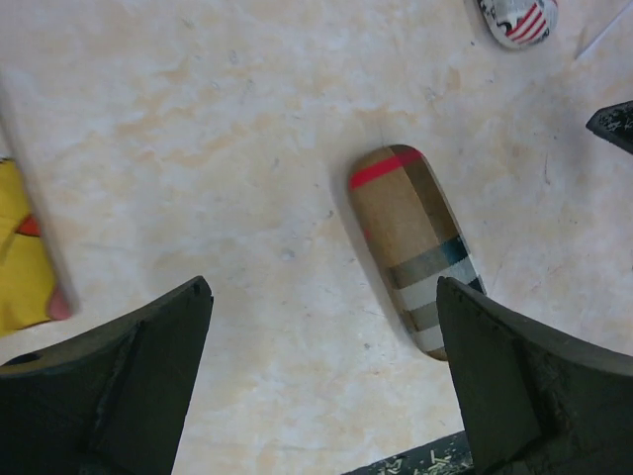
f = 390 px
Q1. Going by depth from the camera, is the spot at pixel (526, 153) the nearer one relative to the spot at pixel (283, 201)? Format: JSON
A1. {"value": false}

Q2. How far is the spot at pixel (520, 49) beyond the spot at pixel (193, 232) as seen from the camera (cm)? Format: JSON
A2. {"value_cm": 6.8}

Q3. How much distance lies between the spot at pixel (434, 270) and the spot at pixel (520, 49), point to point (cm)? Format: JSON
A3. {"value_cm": 21.9}

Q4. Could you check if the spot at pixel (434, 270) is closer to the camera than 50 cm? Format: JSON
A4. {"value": true}

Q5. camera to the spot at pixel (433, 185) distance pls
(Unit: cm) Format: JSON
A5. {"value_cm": 26.5}

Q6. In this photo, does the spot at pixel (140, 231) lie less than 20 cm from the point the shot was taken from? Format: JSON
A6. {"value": false}

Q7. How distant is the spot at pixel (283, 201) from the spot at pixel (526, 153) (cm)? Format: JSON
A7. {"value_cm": 21.3}

